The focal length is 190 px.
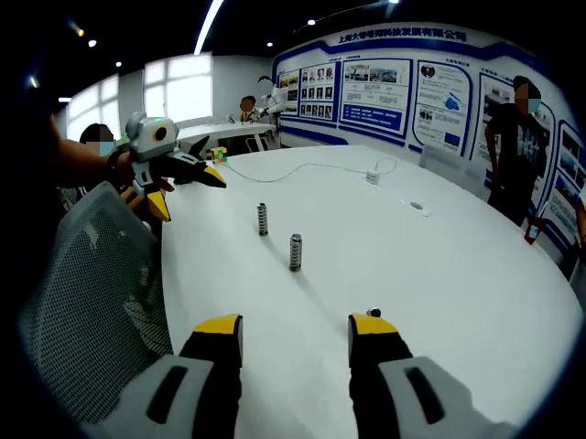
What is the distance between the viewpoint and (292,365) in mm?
155

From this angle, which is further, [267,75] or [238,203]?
[267,75]

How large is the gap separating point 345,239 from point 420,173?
2.382 ft

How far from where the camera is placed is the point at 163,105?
9.083 feet

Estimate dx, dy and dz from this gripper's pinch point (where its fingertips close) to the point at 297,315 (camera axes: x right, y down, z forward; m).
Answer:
(-0.003, 0.042, 0.081)

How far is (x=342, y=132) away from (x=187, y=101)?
336.1 cm

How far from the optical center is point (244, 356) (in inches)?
6.28

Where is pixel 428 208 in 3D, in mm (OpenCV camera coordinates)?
(377, -51, 459)

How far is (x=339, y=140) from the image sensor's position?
2819 millimetres

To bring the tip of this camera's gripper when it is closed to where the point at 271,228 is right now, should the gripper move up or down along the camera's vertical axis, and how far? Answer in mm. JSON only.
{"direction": "up", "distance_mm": 57}

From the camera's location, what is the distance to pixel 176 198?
440 millimetres

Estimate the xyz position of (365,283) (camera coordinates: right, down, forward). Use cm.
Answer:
(9.6, 8.1, 24.7)

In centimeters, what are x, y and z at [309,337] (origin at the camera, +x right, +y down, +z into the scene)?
(1.4, 12.0, 18.3)

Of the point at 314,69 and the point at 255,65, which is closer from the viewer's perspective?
the point at 314,69

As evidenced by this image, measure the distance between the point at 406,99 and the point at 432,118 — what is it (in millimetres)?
399

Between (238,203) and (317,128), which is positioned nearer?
(238,203)

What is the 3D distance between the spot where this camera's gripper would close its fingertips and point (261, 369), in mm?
91

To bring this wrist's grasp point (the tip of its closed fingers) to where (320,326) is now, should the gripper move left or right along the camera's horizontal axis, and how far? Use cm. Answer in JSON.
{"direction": "right", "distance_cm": 2.3}

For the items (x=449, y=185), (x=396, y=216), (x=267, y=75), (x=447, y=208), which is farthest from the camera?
(x=267, y=75)

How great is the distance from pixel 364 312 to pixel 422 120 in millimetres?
2267

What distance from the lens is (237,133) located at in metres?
1.92

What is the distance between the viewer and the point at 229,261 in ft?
0.90

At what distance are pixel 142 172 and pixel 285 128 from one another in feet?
14.38

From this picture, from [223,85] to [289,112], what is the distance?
5.593 feet

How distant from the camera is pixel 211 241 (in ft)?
1.01

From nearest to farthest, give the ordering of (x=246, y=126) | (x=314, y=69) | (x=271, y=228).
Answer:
(x=271, y=228), (x=246, y=126), (x=314, y=69)

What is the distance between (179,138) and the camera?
63.82 inches
